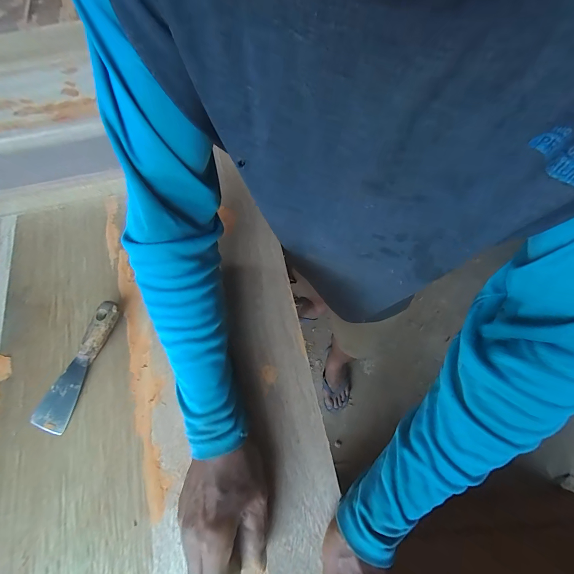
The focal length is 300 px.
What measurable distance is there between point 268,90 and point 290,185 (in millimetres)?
85

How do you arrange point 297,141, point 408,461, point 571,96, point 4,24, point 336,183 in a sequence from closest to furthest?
point 571,96, point 297,141, point 336,183, point 408,461, point 4,24

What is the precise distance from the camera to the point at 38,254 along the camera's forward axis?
45.6 centimetres

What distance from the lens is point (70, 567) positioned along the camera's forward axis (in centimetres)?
31.4

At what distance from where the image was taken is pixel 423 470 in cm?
27.3

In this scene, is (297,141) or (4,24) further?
(4,24)

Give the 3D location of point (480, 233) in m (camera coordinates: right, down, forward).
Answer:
(0.146, -0.041, 0.225)

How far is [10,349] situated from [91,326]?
0.123m

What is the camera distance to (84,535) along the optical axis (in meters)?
0.324

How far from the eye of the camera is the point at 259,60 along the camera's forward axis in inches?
7.39

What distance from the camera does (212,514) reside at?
0.860 feet

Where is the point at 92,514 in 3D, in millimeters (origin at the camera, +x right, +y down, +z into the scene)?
(-216, 253, 331)

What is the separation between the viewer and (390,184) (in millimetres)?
238

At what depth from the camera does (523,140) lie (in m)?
0.173

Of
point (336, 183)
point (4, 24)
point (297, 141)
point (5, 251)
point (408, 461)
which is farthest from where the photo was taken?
point (4, 24)

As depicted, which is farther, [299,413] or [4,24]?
[4,24]

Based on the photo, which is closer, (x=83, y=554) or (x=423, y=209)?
(x=423, y=209)

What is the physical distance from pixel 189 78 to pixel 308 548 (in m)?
0.446

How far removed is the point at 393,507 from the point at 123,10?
43.2cm

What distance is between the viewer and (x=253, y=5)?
164mm

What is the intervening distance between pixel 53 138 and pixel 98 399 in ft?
1.578

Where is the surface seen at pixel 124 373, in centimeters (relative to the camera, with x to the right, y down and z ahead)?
(-21.0, 11.2, 38.6)

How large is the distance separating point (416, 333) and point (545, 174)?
1.192m
